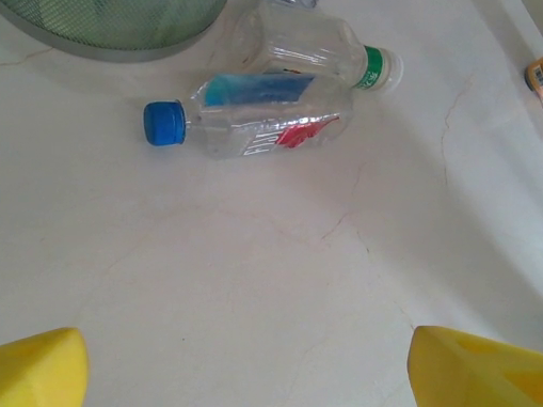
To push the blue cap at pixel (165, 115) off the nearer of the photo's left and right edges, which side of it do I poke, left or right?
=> right
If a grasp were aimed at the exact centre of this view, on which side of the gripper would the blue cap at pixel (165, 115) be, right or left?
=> left
